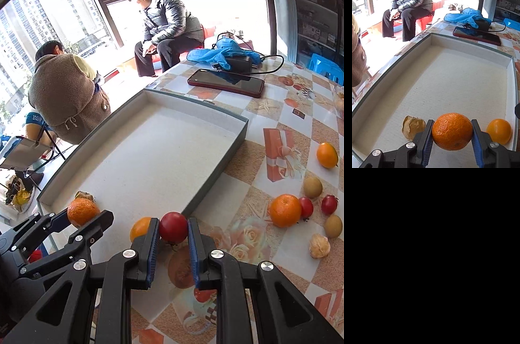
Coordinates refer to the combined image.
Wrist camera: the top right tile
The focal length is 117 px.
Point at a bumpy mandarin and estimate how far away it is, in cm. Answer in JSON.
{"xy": [452, 131], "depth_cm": 9.0}
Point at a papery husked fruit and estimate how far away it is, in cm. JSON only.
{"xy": [413, 126], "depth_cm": 12.4}
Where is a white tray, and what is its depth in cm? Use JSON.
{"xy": [510, 85], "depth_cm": 20.1}
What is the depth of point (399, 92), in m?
0.181
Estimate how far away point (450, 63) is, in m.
0.241
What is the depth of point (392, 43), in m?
1.319
